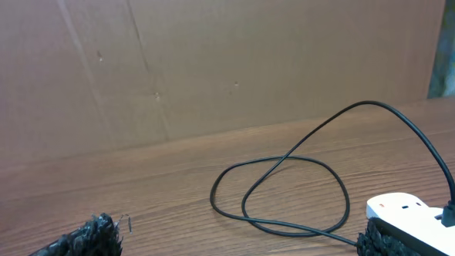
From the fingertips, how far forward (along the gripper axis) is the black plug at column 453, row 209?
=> Something like 0.046 metres.
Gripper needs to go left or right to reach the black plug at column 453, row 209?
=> Right, no doubt.
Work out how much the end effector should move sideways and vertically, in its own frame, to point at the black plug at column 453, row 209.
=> Move 0.124 metres right and 0.029 metres down.
